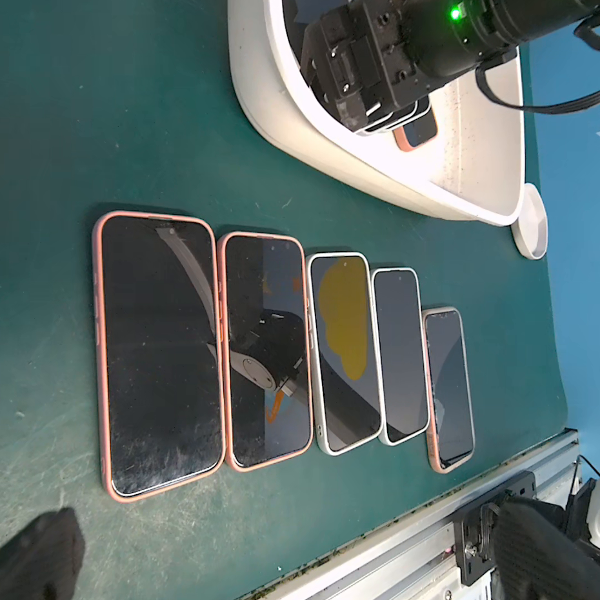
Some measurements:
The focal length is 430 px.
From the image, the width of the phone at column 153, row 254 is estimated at 7.3 centimetres.
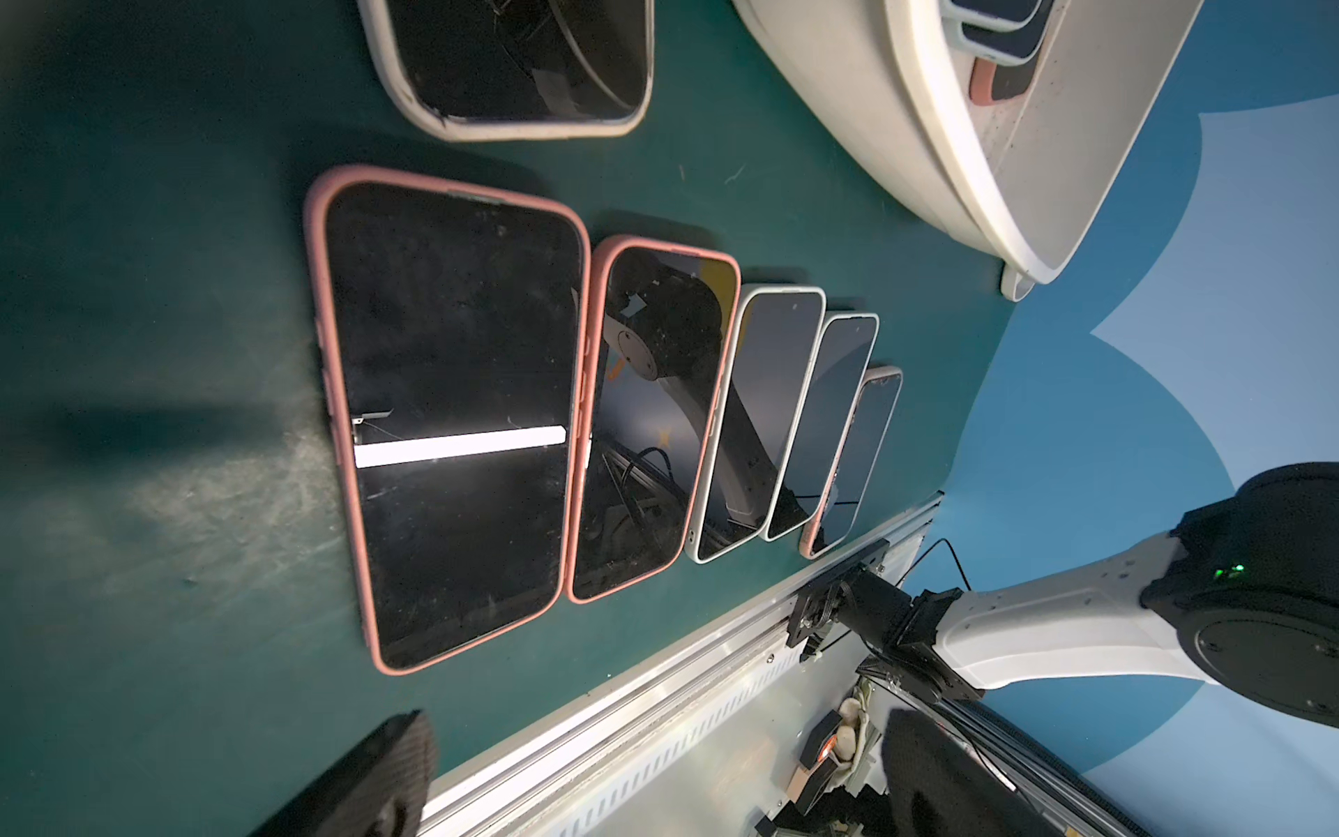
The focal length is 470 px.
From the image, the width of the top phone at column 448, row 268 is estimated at 7.2 centimetres.
